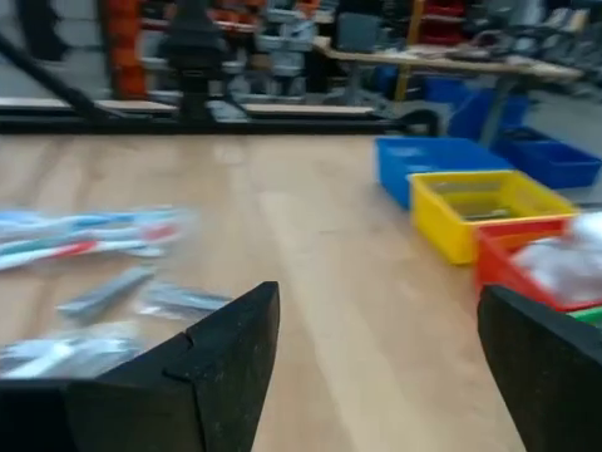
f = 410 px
required lateral move for the yellow bin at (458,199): right
the yellow bin depth along approach from the jaw tips (millimetres): 374
